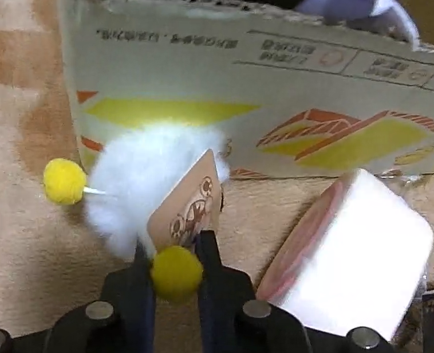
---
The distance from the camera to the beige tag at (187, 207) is twelve centimetres.
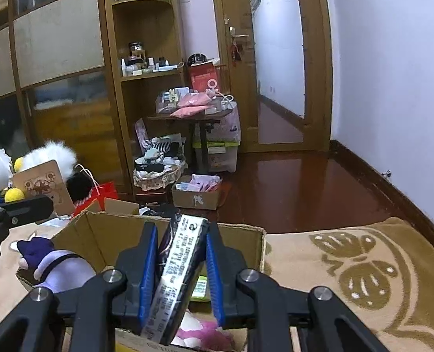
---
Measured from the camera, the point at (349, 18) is one hundred twenty-nine centimetres away.
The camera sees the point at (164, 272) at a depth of ten centimetres.
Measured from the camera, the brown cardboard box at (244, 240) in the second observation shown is twenty-six centimetres away.
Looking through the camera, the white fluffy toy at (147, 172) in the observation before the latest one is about twelve centimetres away.
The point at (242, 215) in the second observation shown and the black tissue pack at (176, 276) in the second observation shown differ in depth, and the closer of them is the black tissue pack at (176, 276) in the second observation shown.
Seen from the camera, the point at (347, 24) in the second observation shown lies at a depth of one hundred thirty-five centimetres.
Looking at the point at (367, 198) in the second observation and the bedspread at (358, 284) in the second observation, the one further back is the point at (367, 198) in the second observation.
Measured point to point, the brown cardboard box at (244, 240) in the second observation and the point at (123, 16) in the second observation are one hundred thirty-five centimetres apart.
